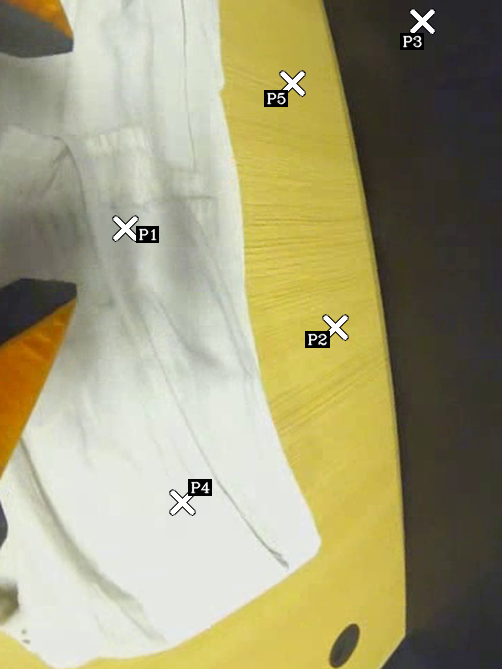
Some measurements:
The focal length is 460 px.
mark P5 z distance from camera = 377 mm
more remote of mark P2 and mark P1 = mark P2
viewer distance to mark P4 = 218 mm
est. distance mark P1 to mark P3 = 341 mm
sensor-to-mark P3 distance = 297 mm
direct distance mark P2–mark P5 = 237 mm
